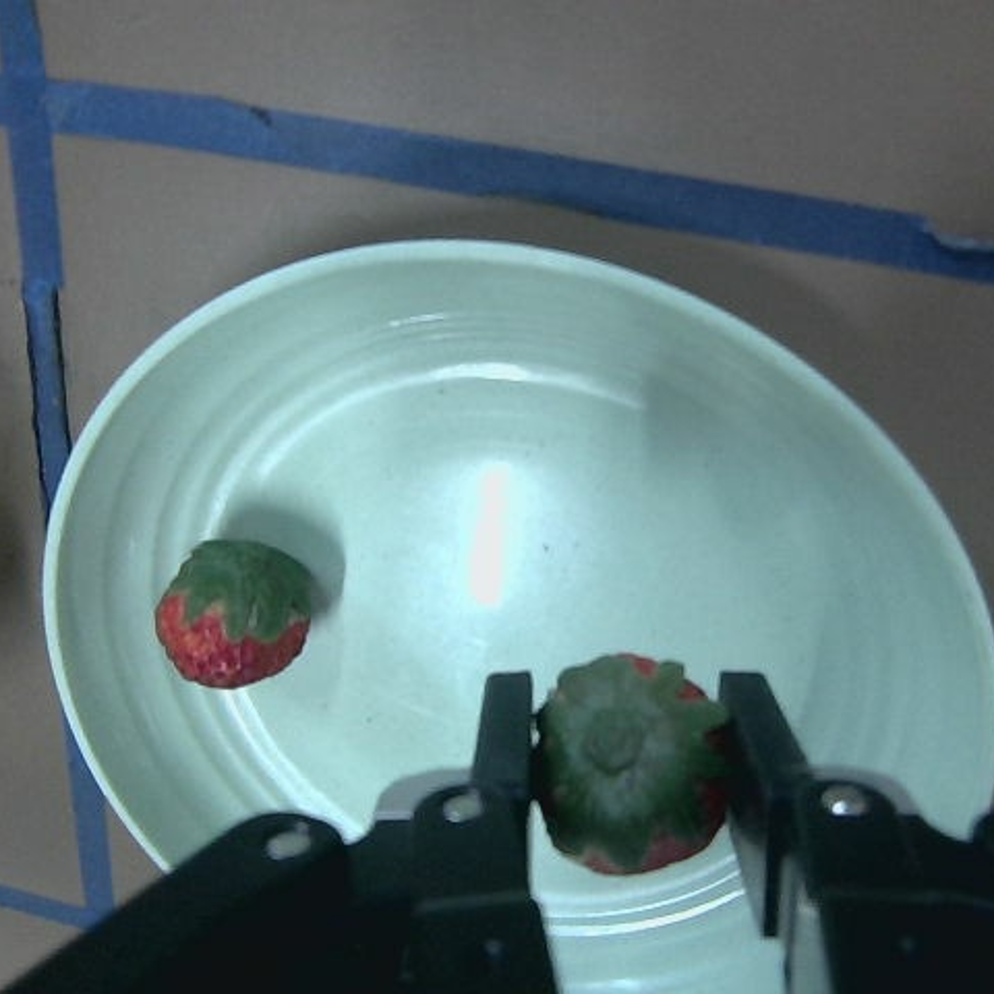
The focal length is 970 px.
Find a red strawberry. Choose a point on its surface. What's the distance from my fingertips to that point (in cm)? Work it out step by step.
Where the fingertips would meet: at (629, 729), depth ≈ 15.9 cm
Red strawberry: at (232, 611), depth ≈ 19.7 cm
Forward = object depth − fingertip depth = 19.7 − 15.9 = 3.8 cm
Right of the fingertips ≈ -7.8 cm
Down from the fingertips ≈ -1.5 cm
Distance = √(forward² + right² + down²) = √(3.8² + (-7.8)² + (-1.5)²) = 8.8 cm
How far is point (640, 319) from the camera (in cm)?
16.5
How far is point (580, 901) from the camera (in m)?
0.238
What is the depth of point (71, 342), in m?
0.212
